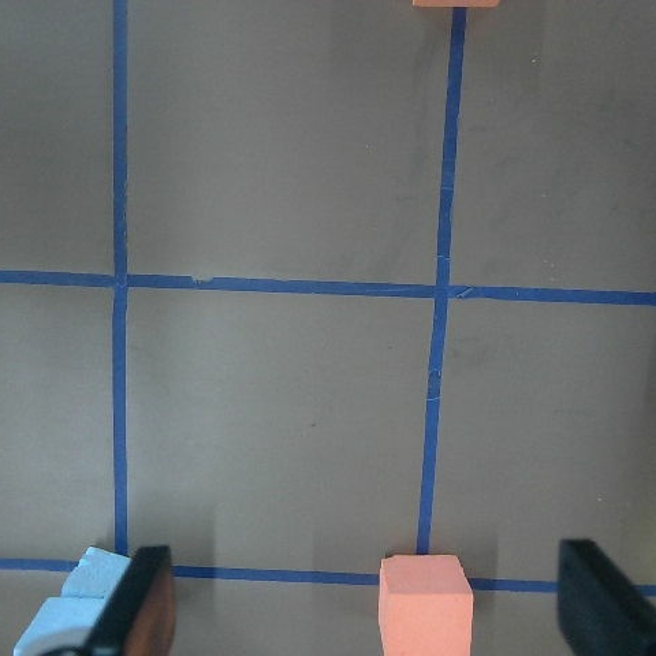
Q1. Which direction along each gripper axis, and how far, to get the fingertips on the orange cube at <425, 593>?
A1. Right: 69 millimetres, down: 171 millimetres and forward: 291 millimetres.

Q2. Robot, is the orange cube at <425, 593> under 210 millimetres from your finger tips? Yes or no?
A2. No.

